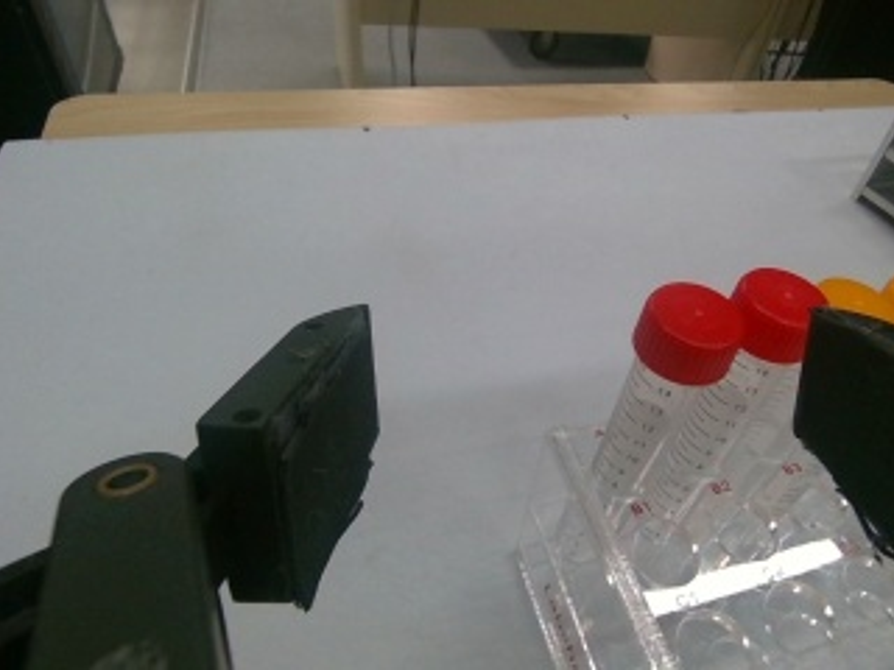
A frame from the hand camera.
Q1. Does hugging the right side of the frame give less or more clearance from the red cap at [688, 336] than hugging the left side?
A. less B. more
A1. A. less

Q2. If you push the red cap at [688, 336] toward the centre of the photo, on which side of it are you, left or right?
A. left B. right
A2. B. right

